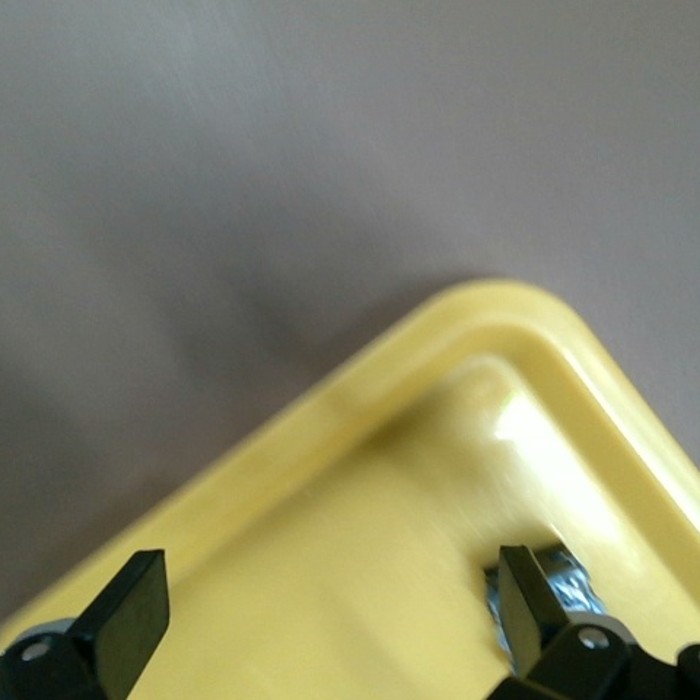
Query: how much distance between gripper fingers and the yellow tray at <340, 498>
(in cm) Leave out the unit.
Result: 5.6
